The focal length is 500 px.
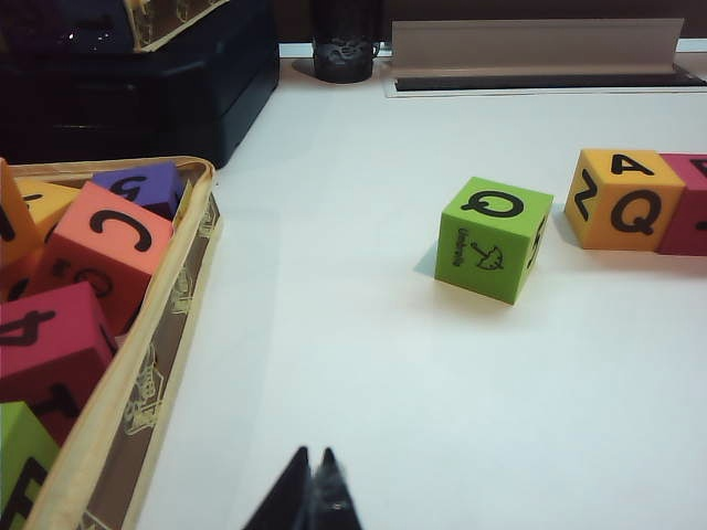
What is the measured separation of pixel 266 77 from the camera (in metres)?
0.547

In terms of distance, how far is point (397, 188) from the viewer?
0.410 meters

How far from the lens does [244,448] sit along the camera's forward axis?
0.226 meters

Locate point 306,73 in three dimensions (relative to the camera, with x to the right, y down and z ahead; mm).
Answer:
(-72, -247, 644)

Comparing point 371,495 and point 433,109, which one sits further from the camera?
point 433,109

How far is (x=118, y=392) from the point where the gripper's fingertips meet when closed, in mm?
129

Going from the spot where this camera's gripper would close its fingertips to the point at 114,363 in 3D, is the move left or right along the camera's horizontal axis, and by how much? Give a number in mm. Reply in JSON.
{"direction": "left", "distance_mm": 91}

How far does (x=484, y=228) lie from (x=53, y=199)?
25.2 cm

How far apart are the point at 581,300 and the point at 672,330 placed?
4.9 centimetres

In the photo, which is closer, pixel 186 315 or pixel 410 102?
pixel 186 315

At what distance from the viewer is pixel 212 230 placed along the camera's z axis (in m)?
0.348

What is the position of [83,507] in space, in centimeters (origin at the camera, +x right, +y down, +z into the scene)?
(-9.0, 7.8, 16.2)

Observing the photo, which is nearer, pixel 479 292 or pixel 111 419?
pixel 111 419

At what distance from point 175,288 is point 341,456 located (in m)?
0.120

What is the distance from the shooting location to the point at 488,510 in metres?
0.204

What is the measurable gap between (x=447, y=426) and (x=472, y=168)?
26.5 cm

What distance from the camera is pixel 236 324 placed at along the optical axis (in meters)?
0.288

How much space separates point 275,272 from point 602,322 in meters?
0.199

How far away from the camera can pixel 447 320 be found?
289mm

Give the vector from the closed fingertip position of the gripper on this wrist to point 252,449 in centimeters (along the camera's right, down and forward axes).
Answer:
(-4.0, 4.5, 13.1)

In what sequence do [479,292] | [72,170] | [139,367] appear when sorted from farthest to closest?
[72,170]
[479,292]
[139,367]

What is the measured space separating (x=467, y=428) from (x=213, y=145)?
1.022 ft

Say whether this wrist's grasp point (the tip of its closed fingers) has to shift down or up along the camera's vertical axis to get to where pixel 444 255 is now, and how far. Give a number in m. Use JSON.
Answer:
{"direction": "up", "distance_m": 0.044}

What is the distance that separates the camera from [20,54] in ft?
1.263

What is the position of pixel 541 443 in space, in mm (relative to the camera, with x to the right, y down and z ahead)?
(81, 80, 227)

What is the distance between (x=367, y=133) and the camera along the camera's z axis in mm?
498

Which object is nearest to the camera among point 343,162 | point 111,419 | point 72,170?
point 111,419
